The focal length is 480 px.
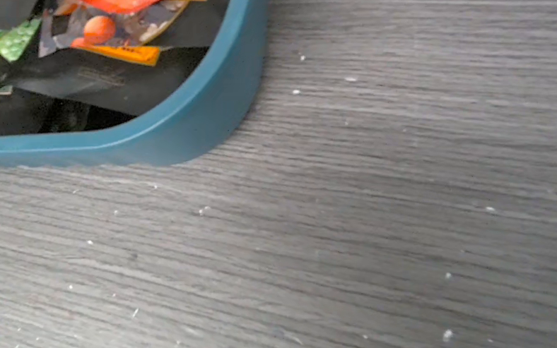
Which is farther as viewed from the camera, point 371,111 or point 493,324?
point 371,111

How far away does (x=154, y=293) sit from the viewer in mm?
190

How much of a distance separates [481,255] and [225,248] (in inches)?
3.47

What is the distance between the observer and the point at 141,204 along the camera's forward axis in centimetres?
20.0

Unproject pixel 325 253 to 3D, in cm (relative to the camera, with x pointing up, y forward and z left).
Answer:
(-2.6, 17.9, -1.5)

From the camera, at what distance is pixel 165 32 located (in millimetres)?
173

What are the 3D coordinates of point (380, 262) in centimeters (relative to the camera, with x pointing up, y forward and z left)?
(-2.8, 17.5, -3.4)

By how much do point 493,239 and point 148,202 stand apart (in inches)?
5.08

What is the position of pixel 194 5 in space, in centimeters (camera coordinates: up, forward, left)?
(6.1, 17.6, 3.3)

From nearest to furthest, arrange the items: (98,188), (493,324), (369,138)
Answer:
1. (493,324)
2. (369,138)
3. (98,188)

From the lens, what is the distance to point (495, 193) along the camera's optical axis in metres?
0.172

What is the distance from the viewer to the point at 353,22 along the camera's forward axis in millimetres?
196

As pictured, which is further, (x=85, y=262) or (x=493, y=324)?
(x=85, y=262)

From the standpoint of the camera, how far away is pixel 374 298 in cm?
17.3

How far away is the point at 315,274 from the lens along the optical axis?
0.586 ft

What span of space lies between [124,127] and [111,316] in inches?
3.58

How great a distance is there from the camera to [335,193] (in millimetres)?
183

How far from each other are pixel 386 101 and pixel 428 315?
72 millimetres

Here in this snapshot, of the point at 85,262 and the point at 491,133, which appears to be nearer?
the point at 491,133

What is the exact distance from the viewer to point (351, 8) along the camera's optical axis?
198mm

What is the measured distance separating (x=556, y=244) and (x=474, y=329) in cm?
3.5

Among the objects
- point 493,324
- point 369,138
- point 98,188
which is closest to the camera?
point 493,324

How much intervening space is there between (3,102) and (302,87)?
12.5 cm
